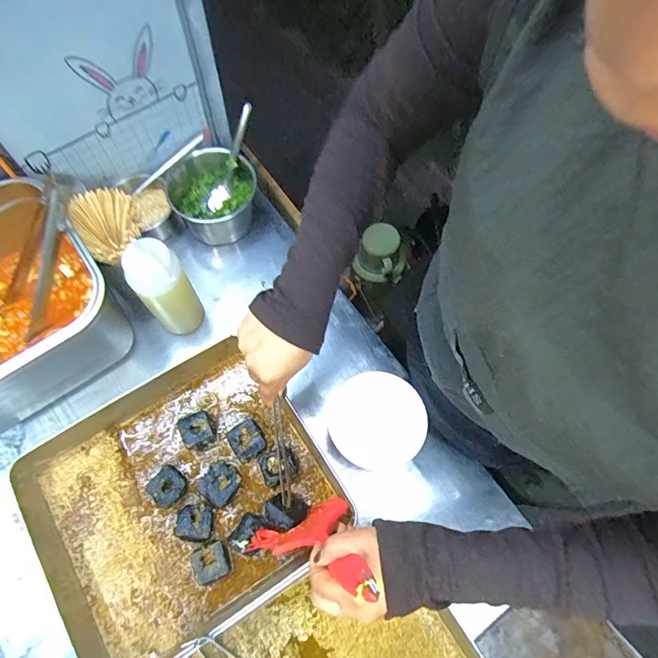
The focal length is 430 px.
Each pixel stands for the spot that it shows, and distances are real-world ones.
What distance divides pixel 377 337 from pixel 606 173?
17.59 inches

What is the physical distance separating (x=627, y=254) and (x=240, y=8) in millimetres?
591

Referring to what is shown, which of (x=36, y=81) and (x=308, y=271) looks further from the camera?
(x=36, y=81)

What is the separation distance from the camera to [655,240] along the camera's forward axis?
0.194 meters

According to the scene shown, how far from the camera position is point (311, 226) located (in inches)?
17.50

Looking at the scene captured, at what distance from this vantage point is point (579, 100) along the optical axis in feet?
0.692

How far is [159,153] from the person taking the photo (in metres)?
0.681

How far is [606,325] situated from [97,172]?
66.8 centimetres

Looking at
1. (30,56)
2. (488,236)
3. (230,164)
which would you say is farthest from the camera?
(230,164)

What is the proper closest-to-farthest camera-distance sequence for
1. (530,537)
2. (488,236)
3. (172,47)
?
(488,236) < (530,537) < (172,47)

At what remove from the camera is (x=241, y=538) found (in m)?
0.484

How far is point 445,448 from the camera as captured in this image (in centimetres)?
59.0

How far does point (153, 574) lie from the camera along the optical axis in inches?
19.20

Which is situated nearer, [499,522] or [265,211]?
[499,522]

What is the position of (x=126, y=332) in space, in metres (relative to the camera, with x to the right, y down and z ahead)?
(-0.288, 0.005, 0.593)

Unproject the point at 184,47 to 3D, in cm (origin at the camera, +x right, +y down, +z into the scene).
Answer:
(-19.5, -37.6, 58.4)

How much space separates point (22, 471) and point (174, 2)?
60.8 centimetres

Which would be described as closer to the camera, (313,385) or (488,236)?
(488,236)

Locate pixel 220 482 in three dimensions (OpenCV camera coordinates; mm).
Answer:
(-137, 192, 520)

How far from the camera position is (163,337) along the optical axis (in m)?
0.618

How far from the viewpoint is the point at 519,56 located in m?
0.230

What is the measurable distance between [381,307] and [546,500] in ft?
1.076

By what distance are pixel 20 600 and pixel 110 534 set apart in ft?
0.416
